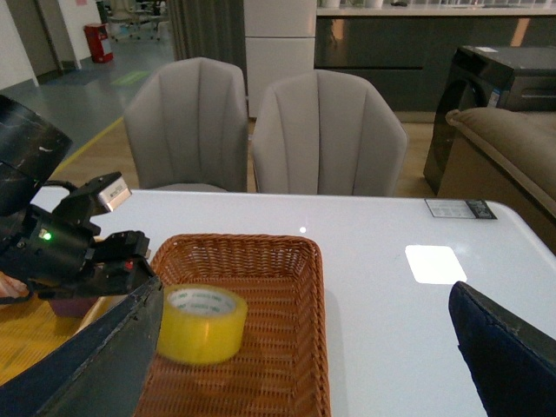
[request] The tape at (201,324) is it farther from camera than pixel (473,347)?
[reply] yes
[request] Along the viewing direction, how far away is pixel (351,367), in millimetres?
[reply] 445 millimetres
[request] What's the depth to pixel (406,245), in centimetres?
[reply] 67.5 centimetres
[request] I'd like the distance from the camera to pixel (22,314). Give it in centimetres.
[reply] 50.4 centimetres
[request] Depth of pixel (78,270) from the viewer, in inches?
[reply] 11.7 inches
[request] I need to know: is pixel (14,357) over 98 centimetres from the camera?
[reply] no
